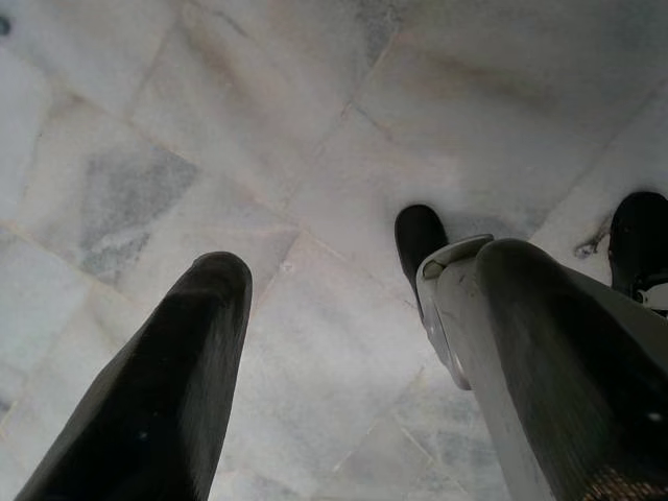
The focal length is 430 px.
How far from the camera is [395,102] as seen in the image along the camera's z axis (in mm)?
595

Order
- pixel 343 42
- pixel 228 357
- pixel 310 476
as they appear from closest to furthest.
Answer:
pixel 228 357, pixel 343 42, pixel 310 476

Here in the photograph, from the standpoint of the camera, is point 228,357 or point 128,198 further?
point 128,198

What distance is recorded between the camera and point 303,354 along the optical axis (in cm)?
66.5

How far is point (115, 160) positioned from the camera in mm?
653

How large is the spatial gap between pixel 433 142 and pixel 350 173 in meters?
0.125

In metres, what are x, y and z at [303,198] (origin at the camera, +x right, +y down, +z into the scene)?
(-0.051, -0.079, 0.628)

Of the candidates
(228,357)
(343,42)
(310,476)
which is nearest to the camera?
(228,357)

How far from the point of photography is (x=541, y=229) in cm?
59.6

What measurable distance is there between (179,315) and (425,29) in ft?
2.011

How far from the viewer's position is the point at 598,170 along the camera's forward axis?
57.6 centimetres

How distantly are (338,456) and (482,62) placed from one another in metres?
0.630

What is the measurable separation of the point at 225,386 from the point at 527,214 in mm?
596

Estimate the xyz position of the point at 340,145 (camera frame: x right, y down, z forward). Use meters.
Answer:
(0.004, -0.154, 0.612)

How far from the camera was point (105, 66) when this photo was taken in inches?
25.04

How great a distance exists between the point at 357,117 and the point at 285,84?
4.52 inches

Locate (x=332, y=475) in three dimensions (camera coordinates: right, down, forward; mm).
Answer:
(-9, 364, 691)

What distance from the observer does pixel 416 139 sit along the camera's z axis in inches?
23.58

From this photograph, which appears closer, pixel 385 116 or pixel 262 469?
pixel 385 116

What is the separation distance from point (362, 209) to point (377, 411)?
0.316 m

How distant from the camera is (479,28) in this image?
567mm

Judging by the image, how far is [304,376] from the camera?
0.670 metres
